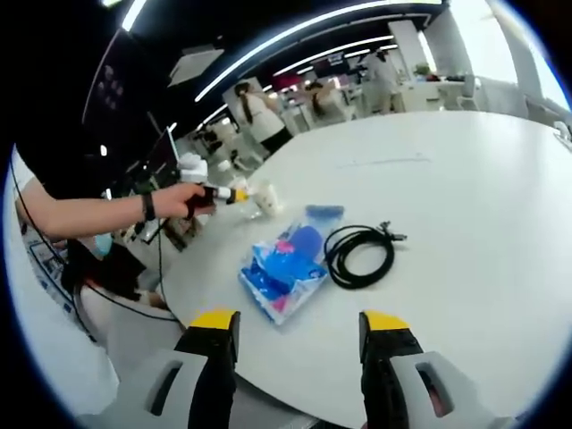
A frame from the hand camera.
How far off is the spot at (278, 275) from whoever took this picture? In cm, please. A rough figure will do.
Its depth is about 28 centimetres.
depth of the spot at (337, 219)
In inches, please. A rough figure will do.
Looks like 14 inches.
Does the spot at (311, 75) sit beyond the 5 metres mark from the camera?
nope
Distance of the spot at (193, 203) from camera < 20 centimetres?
nope
